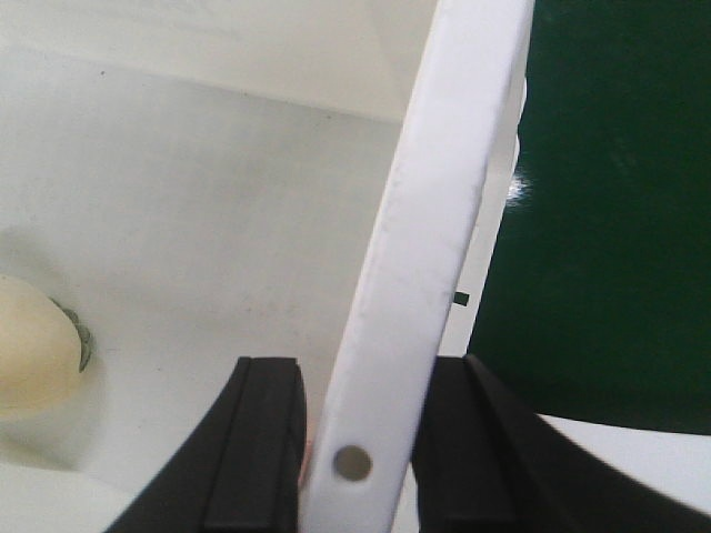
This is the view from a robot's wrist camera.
[request] does the spot at (600, 129) sit closer to the lens than the spot at (27, 328) does
Yes or no?
[reply] no
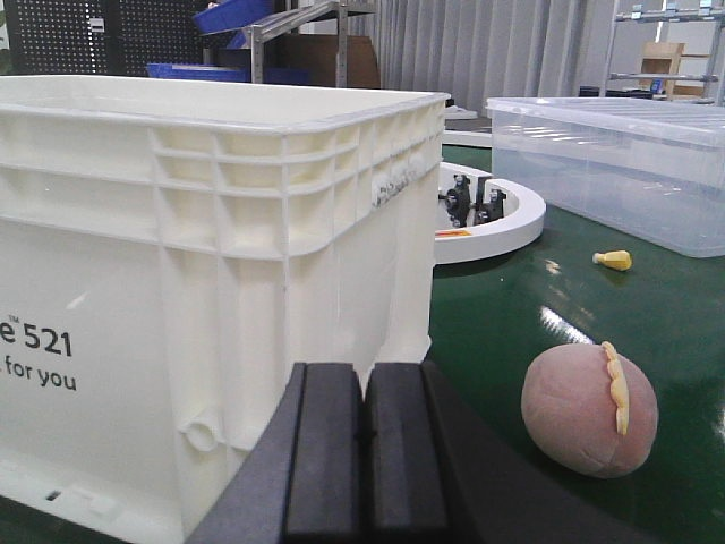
[request] does the spot at (525, 111) sit closer to the lens than the spot at (593, 418) does
Yes or no?
[reply] no
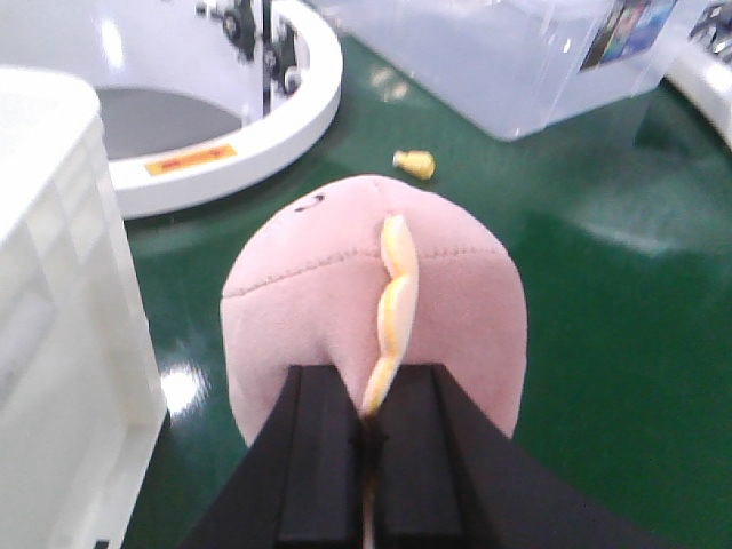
[request] does the spot at (23, 410) sit closer to the lens than the spot at (638, 347) does
Yes or no?
[reply] yes
